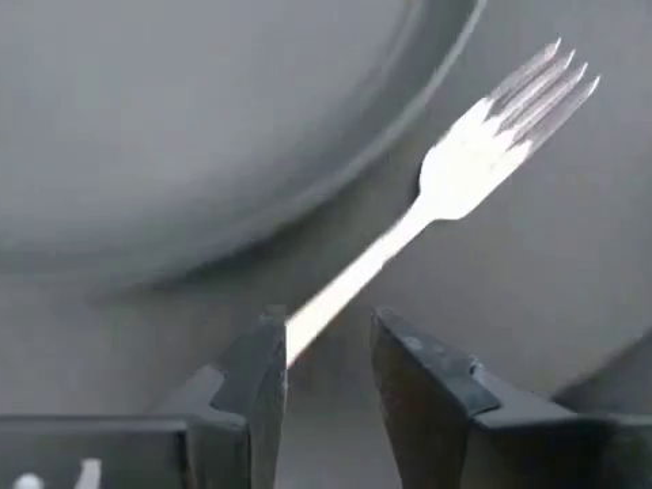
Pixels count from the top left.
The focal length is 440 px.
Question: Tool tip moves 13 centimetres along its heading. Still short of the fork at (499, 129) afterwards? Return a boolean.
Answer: false

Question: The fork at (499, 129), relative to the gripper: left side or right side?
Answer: right

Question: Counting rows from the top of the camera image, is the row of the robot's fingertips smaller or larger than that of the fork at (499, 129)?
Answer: larger

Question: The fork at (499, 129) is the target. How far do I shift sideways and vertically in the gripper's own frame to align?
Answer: right by 5.9 centimetres / up by 4.1 centimetres

